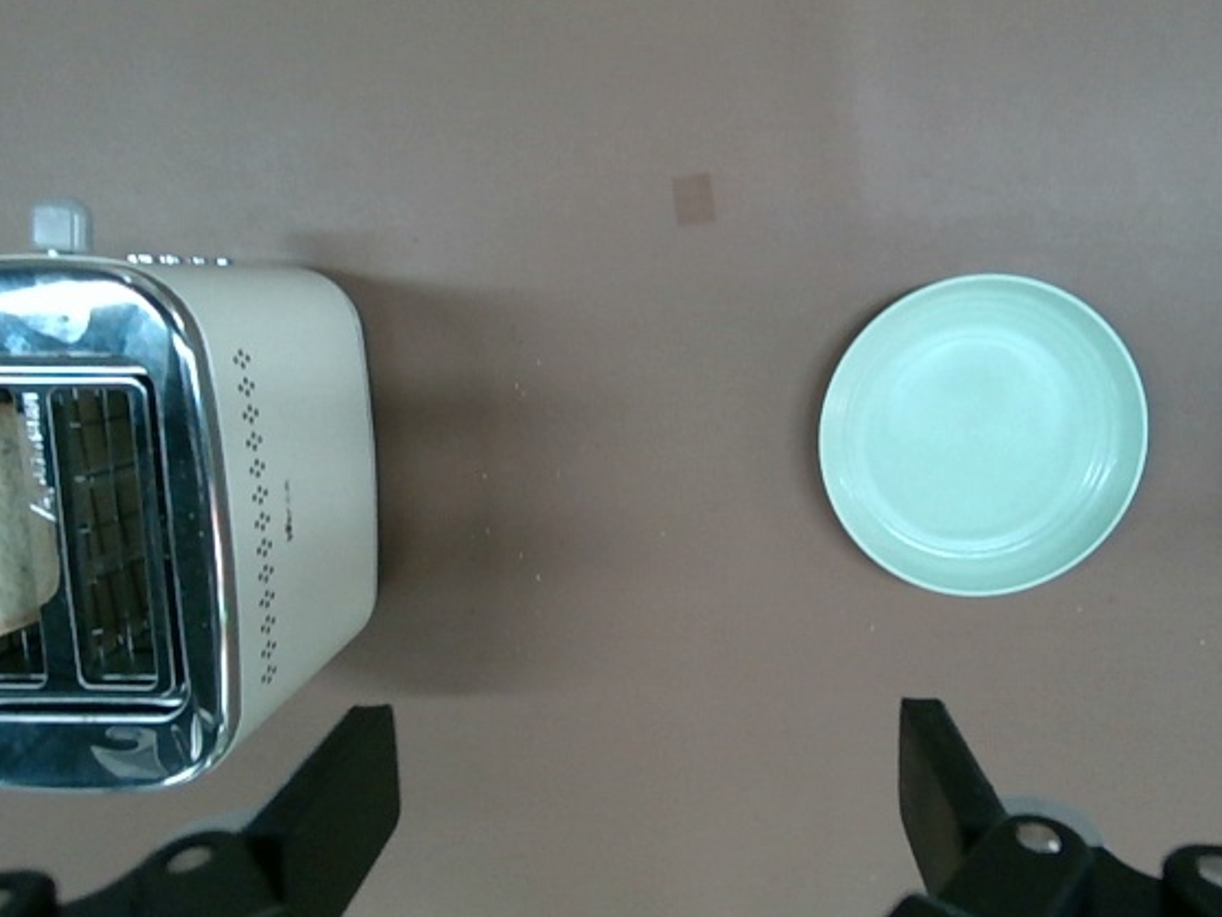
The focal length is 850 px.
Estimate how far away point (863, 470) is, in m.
0.534
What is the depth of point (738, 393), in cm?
54.1
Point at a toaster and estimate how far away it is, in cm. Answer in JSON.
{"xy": [189, 523], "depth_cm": 37.4}
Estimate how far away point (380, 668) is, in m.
0.576
